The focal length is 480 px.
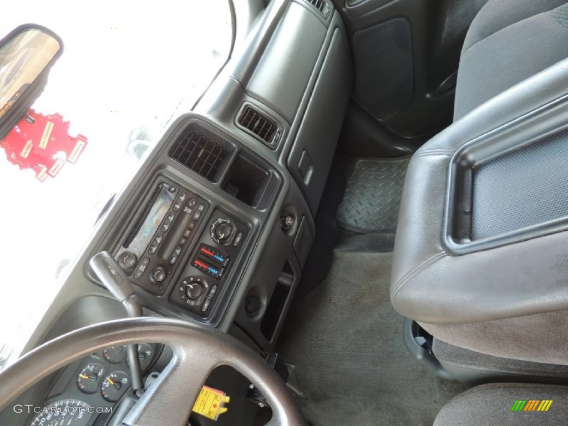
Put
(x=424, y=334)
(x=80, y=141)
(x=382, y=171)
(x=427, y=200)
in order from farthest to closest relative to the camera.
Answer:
1. (x=382, y=171)
2. (x=424, y=334)
3. (x=80, y=141)
4. (x=427, y=200)

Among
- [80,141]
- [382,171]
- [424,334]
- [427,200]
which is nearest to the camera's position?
[427,200]

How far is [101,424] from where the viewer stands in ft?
3.35

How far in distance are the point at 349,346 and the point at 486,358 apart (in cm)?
62

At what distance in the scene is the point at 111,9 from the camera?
1518mm

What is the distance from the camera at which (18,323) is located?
3.68ft

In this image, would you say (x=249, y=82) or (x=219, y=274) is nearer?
(x=219, y=274)

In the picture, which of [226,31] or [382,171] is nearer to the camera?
[226,31]

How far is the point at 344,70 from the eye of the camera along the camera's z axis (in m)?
1.86

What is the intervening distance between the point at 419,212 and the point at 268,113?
617mm

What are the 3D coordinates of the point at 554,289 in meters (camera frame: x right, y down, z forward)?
(0.40, 0.11, 0.71)

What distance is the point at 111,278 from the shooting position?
0.95m

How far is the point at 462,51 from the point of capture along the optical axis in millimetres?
1457

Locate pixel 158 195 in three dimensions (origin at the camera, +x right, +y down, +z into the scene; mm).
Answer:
(-316, -44, 1215)

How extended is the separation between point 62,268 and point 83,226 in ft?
0.42

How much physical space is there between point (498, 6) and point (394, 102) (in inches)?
25.4

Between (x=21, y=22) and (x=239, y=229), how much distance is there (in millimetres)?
762

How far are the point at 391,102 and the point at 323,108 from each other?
43 cm

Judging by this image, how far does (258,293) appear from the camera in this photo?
1376 millimetres

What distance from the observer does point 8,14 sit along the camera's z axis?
1.22 metres

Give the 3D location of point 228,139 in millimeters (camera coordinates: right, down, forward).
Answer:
(-155, -206, 1351)

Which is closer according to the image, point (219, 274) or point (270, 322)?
point (219, 274)

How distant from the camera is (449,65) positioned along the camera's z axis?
184 centimetres
